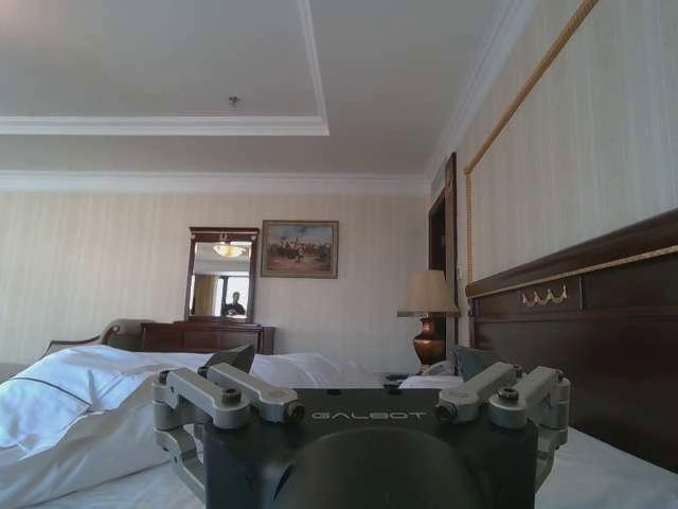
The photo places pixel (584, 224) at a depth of 1.30 m.
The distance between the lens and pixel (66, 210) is 4.56 m.
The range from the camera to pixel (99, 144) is 3.82 m.
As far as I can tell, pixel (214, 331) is 3.79 m from the camera.
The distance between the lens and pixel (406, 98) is 2.93 m.
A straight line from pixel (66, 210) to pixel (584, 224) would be 5.00 m long.
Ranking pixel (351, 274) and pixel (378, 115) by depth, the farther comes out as pixel (351, 274).
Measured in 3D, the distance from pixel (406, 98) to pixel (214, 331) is 2.56 m.
